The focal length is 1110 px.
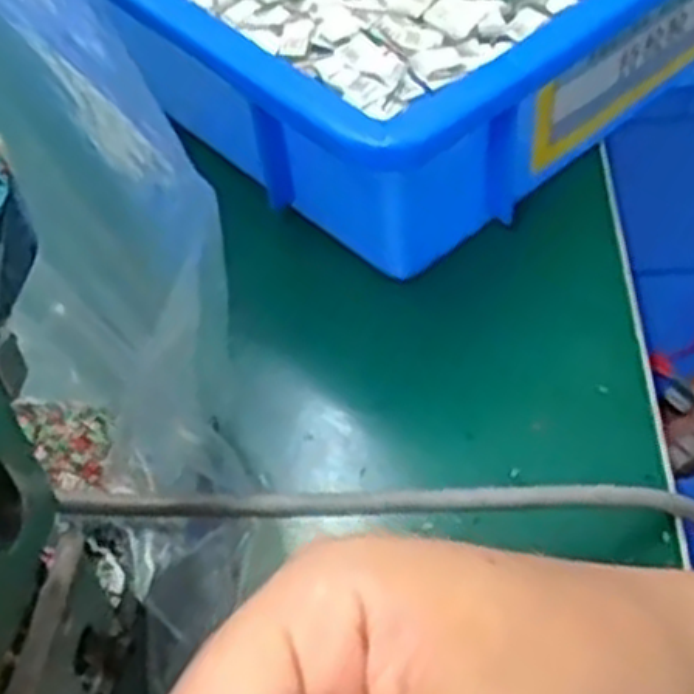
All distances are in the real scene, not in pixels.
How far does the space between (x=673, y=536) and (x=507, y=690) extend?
0.14m

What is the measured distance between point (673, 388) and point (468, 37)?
0.55 m

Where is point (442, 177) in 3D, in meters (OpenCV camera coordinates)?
(0.030, -0.054, 0.346)

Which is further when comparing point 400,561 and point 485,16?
point 485,16

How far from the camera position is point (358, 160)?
0.32m

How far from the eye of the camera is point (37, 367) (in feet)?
1.19

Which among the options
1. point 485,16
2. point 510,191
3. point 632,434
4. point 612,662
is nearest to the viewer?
point 612,662

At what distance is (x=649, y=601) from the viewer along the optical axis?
223 mm

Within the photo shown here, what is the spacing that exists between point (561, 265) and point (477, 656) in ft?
0.68

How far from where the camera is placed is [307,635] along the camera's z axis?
0.689 feet

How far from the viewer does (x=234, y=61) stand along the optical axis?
0.34 meters

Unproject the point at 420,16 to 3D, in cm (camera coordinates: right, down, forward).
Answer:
(3.1, -14.1, 45.9)

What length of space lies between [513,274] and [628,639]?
18.5cm

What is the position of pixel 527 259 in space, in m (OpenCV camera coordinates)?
(0.063, -0.031, 0.383)

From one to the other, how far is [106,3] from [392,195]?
134mm

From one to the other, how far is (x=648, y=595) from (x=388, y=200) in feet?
0.51

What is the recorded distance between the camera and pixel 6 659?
0.753ft

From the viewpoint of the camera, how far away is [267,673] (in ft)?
0.68

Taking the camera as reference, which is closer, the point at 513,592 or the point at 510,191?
the point at 513,592

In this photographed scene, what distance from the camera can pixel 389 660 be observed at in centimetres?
20.8

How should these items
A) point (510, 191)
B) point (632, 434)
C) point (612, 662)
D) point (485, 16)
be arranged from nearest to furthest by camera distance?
1. point (612, 662)
2. point (632, 434)
3. point (510, 191)
4. point (485, 16)

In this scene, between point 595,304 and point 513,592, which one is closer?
point 513,592

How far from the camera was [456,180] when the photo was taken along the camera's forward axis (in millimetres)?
354
